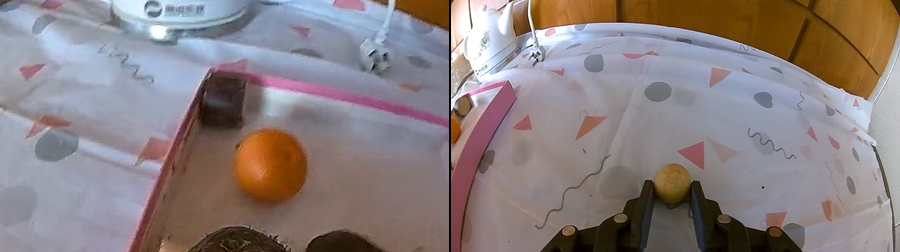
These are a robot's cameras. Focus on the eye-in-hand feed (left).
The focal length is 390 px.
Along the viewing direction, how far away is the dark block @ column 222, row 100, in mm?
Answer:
242 millimetres
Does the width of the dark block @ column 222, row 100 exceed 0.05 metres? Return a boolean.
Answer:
false
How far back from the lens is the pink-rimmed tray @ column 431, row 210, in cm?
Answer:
23.2 centimetres
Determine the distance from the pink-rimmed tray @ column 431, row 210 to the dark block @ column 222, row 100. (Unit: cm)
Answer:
15.2 centimetres
